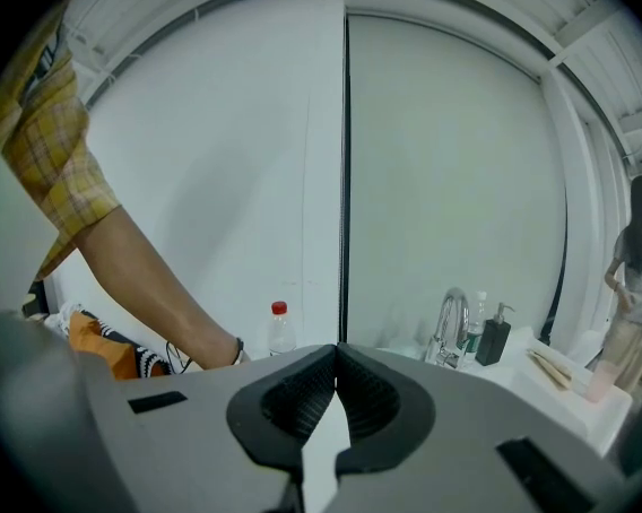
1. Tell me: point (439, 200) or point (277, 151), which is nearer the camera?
point (277, 151)
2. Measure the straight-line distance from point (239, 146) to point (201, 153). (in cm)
15.0
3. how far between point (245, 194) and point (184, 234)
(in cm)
26.9
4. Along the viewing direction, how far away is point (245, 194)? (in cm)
45.5
